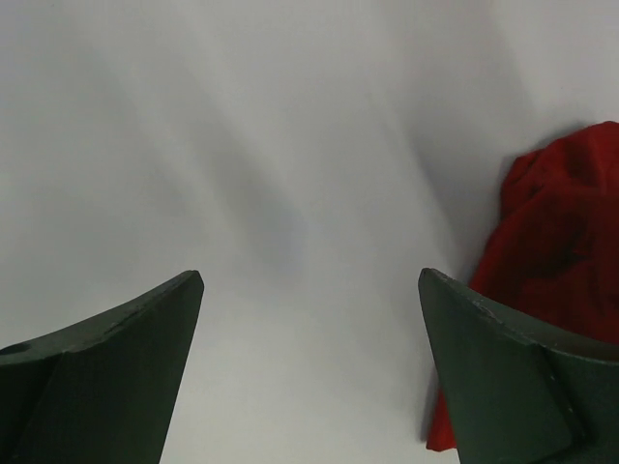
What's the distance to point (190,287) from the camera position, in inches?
Estimated at 5.4 inches.
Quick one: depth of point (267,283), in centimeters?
That's 25.2 centimeters.
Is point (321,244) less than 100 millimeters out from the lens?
no
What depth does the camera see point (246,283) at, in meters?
0.246 meters, roughly.
